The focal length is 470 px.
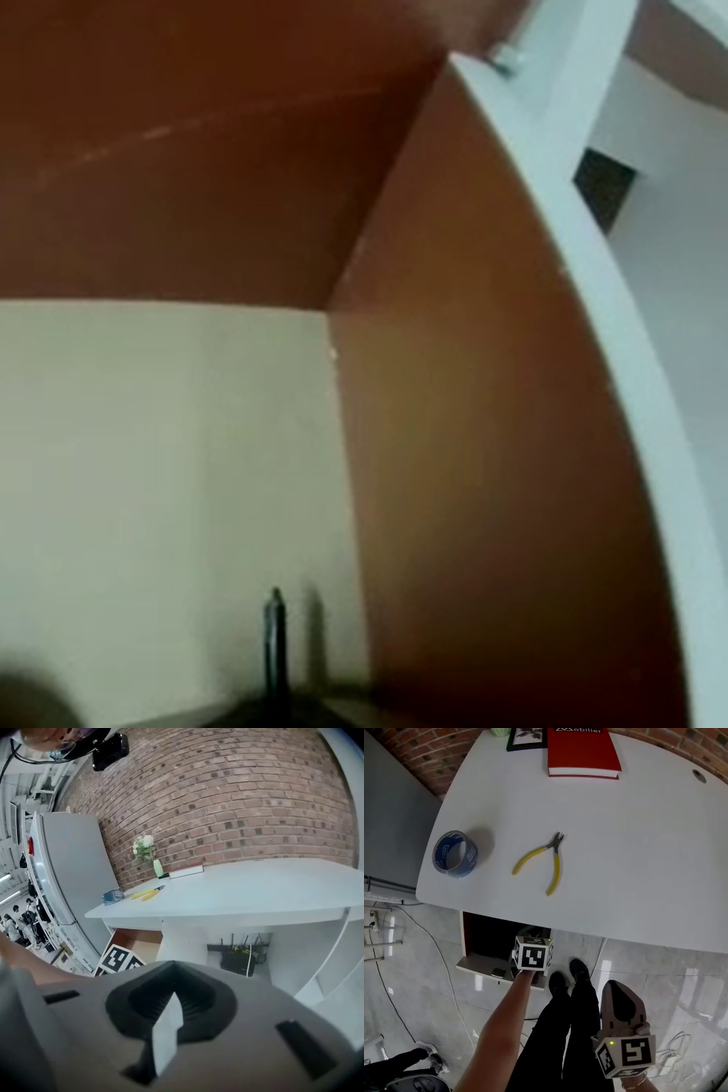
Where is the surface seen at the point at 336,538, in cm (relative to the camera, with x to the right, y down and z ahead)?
(-0.7, 5.2, 13.5)

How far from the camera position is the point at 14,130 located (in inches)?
3.77

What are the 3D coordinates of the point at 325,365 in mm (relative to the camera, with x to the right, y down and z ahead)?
(-13, 0, 165)

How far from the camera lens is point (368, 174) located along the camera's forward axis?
13.1 centimetres

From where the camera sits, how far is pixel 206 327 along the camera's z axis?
15.9 cm

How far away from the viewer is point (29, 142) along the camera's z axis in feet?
0.328

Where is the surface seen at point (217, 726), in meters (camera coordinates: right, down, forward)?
(-0.029, 0.075, 0.076)

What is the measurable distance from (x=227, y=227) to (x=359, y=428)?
0.234 feet

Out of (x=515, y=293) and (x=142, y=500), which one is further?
(x=142, y=500)

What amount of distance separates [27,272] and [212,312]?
0.209 feet

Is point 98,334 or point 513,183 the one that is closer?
point 513,183

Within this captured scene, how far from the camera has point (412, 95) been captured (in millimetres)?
113

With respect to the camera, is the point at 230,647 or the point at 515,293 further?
the point at 230,647

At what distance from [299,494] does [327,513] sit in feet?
0.034

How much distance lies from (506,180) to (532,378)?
36 millimetres

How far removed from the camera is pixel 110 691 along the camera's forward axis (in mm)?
91

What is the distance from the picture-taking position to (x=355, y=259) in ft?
0.502

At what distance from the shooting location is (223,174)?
0.405ft

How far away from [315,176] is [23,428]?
0.371ft

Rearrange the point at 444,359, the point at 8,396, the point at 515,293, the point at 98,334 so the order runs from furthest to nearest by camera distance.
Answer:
the point at 98,334
the point at 8,396
the point at 444,359
the point at 515,293

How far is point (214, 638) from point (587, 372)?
110 mm

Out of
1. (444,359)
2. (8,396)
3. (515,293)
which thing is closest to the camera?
(515,293)

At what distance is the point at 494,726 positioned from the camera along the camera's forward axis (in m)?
0.071
